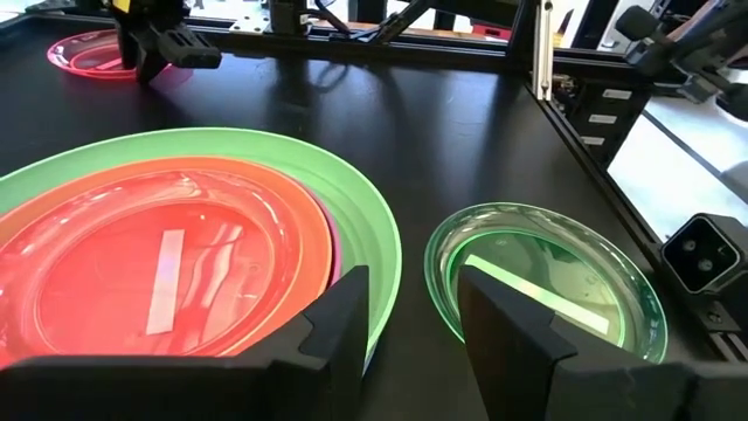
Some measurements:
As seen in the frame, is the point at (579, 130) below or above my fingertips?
above
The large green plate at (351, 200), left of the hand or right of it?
left
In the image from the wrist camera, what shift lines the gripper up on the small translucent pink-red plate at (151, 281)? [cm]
left by 13.3 cm; down by 4.9 cm
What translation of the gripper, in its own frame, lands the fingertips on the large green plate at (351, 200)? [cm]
left by 3.0 cm; down by 3.0 cm; forward by 16.7 cm
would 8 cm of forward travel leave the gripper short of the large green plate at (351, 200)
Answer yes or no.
yes
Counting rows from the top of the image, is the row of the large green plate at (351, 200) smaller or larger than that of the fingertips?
smaller
